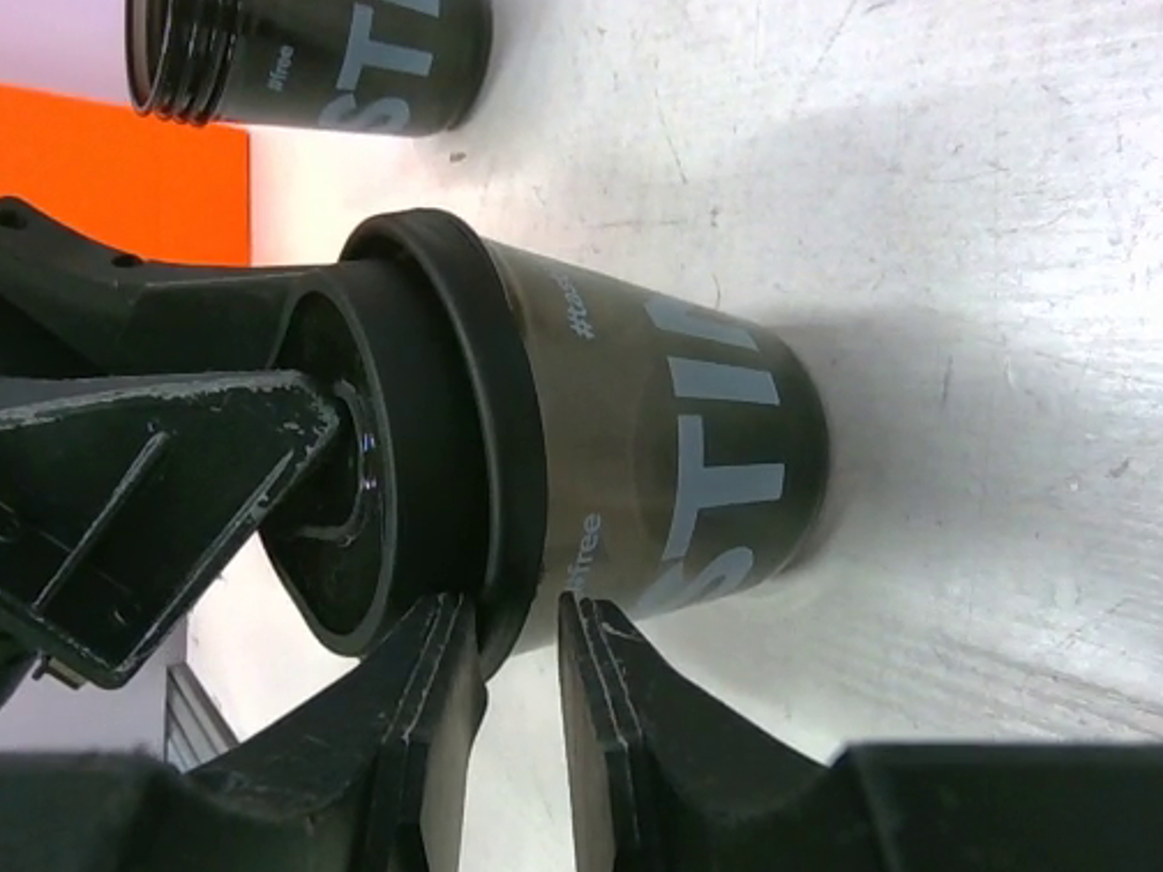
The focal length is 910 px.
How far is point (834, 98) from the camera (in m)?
0.203
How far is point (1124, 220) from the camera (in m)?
0.153
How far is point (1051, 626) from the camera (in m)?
0.164
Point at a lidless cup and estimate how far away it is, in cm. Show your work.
Location: (324, 12)
Edges: (125, 28), (492, 28)
Size in the image = 492 - 125 = 367 px
Actual size ~ 12.3 cm
Distance = focal length * actual size / size in the image = 910 * 12.3 / 367 = 30.5 cm
